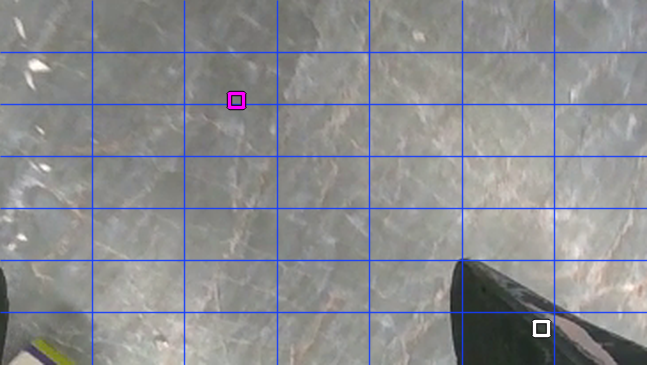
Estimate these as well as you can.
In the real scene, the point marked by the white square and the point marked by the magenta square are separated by 224 millimetres, point to point.
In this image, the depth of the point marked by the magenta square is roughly 318 millimetres.
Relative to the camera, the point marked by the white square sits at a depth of 112 millimetres.
